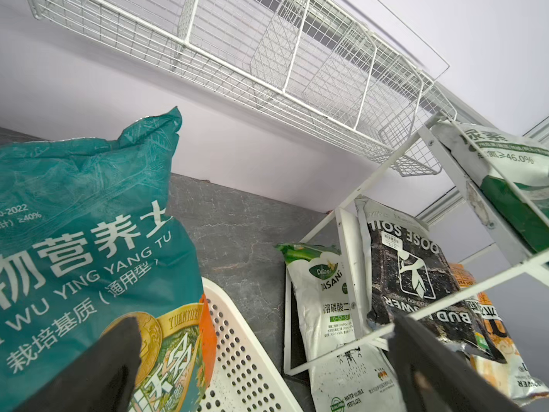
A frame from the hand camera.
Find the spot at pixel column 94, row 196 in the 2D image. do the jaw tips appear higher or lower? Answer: In the 2D image, the jaw tips appear lower than the spot at pixel column 94, row 196.
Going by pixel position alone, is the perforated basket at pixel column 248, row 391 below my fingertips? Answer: Yes.
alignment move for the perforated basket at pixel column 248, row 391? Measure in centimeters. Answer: Just 1.8 cm left and 27.0 cm down.
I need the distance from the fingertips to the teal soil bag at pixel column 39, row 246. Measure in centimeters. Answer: Around 16.7 cm to the teal soil bag at pixel column 39, row 246.
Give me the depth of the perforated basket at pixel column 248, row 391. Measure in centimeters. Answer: Its depth is about 31.9 cm.
